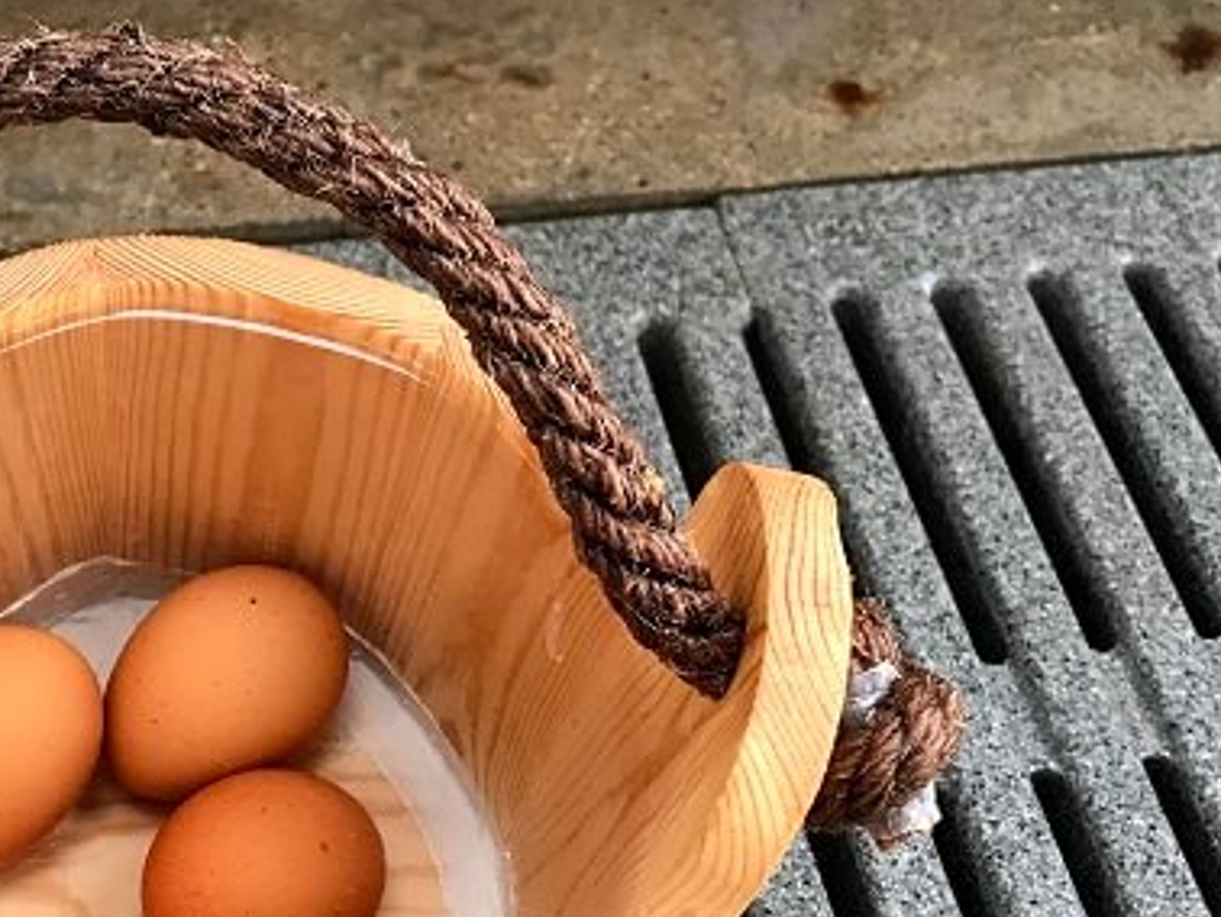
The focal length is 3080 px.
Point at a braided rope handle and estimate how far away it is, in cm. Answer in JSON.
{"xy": [347, 182], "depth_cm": 49.6}
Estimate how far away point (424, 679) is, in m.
0.61
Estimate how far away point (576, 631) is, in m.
0.56
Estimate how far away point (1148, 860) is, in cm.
67.9
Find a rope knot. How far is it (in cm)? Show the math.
Position in the image: (889, 737)
Endpoints: (880, 844), (886, 611)
Apparent size = sqrt((886 - 880)^2 + (844 - 611)^2) = 233 px
Actual size: about 3.9 cm
Depth = focal length * actual size / apparent size = 3080 * 3.9 / 233 = 51.6 cm
